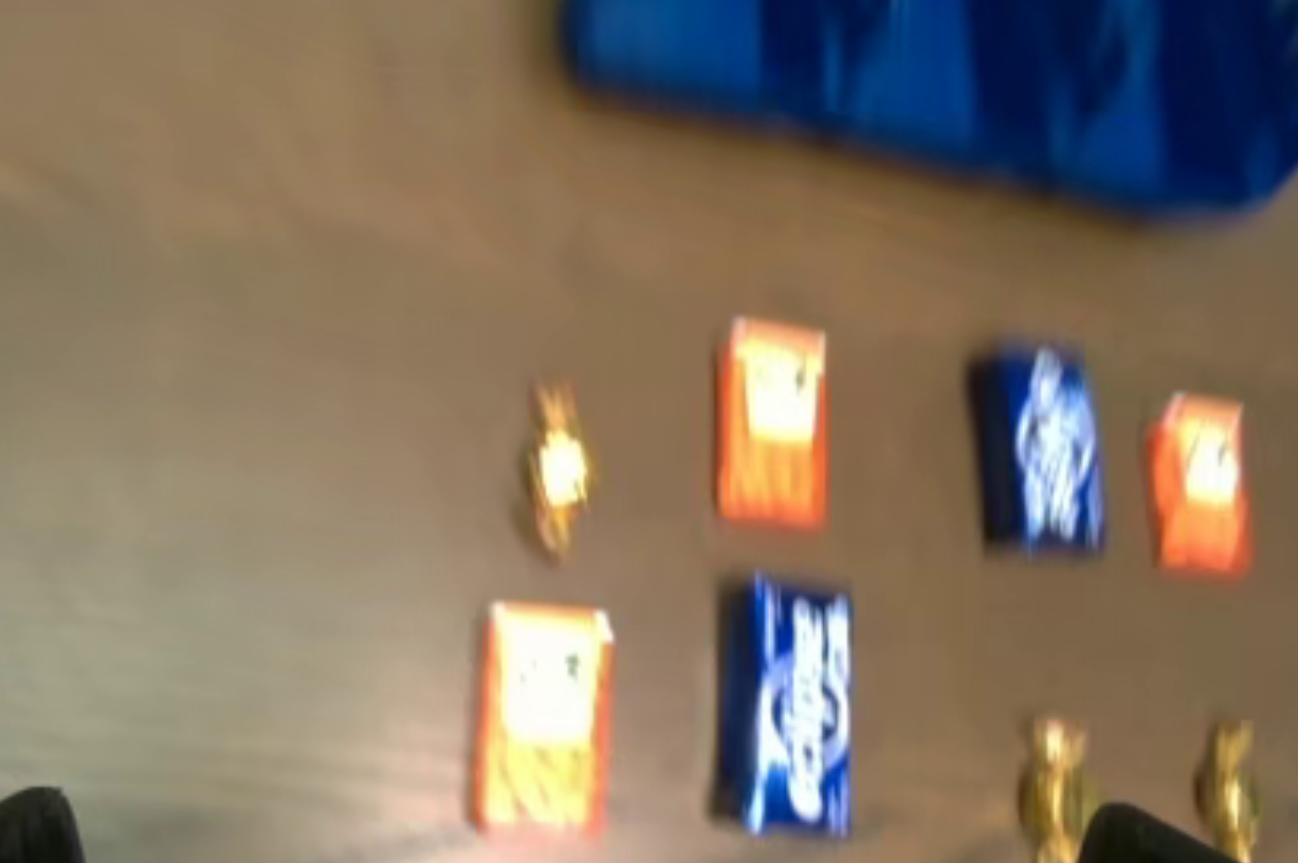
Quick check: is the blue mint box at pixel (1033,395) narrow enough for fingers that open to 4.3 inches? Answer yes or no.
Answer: Yes.
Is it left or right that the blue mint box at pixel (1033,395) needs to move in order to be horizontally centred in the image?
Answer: Left.
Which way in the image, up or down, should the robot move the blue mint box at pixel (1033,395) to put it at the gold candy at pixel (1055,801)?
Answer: Down.
